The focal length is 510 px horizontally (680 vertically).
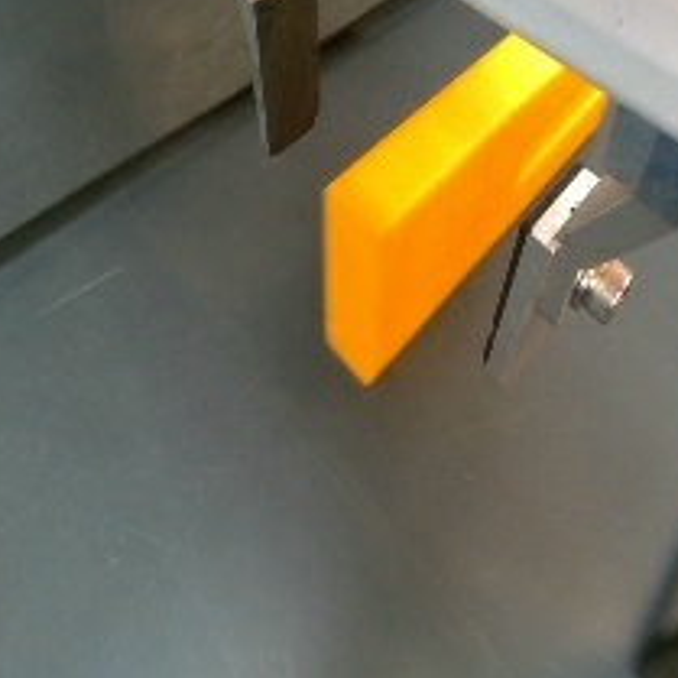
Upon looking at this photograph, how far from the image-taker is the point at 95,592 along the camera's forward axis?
0.448ft

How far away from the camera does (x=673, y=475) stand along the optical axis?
152 mm

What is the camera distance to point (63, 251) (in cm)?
19.0

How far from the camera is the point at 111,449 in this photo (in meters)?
0.15

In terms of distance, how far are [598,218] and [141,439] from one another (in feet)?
0.43

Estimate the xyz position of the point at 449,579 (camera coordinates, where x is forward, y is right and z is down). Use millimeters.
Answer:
(139, 30, 49)

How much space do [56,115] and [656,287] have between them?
0.23 m

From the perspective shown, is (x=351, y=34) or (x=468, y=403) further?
(x=351, y=34)

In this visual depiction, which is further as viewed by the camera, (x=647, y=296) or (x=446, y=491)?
(x=647, y=296)

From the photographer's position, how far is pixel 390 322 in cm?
15.1

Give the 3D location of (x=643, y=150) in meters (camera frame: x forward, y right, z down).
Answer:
(0.086, 0.053, -0.025)

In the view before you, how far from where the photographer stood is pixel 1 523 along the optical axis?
14.5cm

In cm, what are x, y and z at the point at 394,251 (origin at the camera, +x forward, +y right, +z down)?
(13.0, 1.4, -1.7)

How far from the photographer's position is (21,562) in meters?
0.14

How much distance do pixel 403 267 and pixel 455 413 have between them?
1.73 inches

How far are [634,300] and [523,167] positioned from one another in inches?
2.22

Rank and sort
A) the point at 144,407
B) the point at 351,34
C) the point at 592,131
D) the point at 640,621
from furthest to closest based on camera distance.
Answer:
the point at 351,34 > the point at 592,131 > the point at 144,407 > the point at 640,621

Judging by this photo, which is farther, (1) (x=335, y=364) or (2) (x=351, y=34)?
(2) (x=351, y=34)

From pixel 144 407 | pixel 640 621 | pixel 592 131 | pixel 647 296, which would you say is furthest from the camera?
pixel 592 131

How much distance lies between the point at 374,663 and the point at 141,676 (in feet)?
0.19

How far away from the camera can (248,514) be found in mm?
147

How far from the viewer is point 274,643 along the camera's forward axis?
0.431 feet

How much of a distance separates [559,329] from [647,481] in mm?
46
